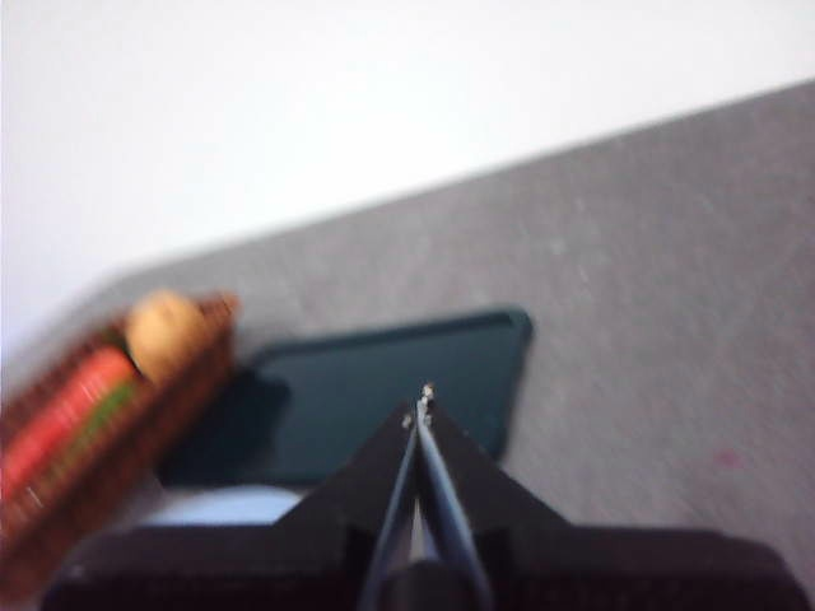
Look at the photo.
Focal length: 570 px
Tell me how far the end effector's fingertips are from the dark tray @ [368, 390]. Give it in cm. Reply in plain English. Answer: The gap between the jaw tips and the dark tray @ [368, 390] is about 29.3 cm.
